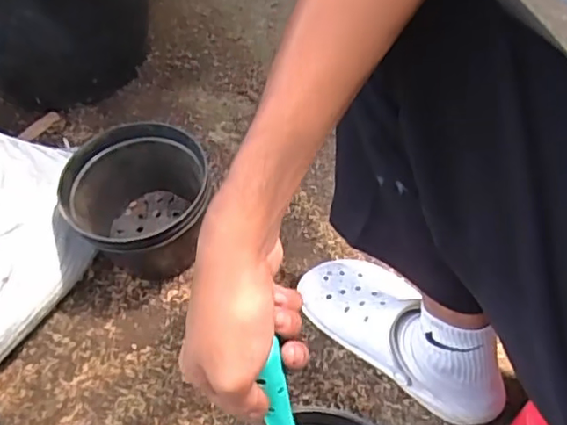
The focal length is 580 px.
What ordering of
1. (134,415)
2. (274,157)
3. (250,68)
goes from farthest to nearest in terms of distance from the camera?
1. (250,68)
2. (134,415)
3. (274,157)

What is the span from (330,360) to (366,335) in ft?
0.244

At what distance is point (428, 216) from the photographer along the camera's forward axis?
489mm

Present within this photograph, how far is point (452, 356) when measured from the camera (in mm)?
612

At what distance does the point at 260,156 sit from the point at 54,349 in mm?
562

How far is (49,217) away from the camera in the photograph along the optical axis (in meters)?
0.737

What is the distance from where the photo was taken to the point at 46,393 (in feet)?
2.439

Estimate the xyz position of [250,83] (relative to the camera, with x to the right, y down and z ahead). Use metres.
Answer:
(-0.055, -0.228, 1.013)

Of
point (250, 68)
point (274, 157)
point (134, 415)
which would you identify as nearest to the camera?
point (274, 157)

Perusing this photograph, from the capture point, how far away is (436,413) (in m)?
0.697

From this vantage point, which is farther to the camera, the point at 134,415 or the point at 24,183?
the point at 24,183

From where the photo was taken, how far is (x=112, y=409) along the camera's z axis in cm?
67.8

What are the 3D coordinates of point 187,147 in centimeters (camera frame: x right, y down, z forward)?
(-12.3, -8.7, 77.5)

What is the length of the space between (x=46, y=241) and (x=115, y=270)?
11.7 centimetres

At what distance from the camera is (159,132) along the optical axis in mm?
765

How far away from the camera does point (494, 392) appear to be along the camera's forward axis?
63.7 cm

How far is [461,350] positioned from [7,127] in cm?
82.4

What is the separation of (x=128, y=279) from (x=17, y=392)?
175 millimetres

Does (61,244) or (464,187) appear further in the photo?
(61,244)

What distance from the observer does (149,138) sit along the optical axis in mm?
774

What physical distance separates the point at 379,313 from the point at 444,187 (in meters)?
0.267

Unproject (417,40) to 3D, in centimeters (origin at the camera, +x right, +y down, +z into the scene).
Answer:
(9.6, -12.3, 39.8)

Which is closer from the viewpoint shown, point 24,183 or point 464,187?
point 464,187
